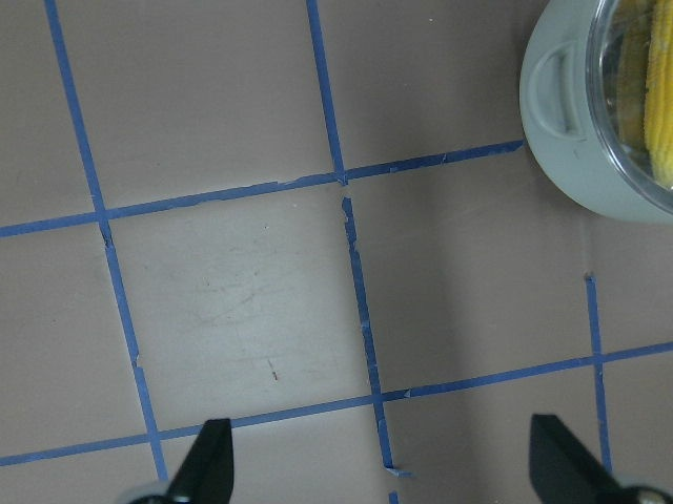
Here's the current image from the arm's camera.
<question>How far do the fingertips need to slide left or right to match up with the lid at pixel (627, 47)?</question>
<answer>Right: 0.232 m.</answer>
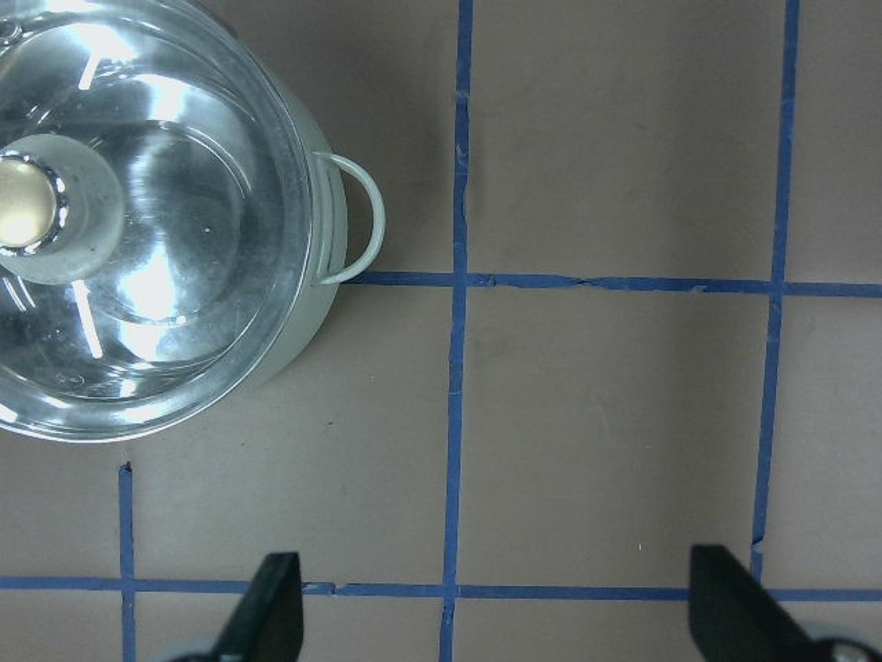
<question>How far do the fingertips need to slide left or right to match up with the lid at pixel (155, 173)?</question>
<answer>Left: 0.183 m.</answer>
